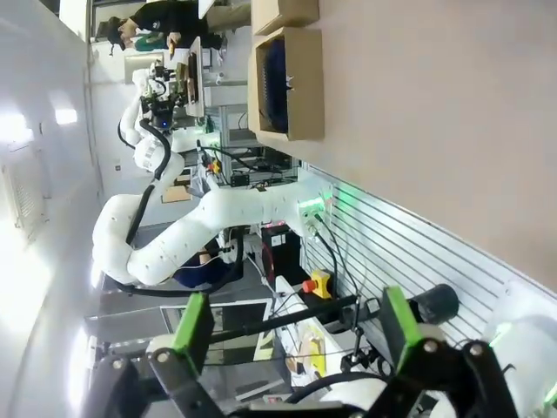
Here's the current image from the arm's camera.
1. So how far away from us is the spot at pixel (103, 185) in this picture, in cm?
491.2 centimetres
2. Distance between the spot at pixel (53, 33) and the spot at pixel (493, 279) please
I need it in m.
4.451 metres
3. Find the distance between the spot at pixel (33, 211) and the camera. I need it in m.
2.253 metres
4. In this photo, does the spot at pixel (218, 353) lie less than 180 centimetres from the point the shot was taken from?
yes
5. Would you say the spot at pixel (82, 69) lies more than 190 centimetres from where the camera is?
yes
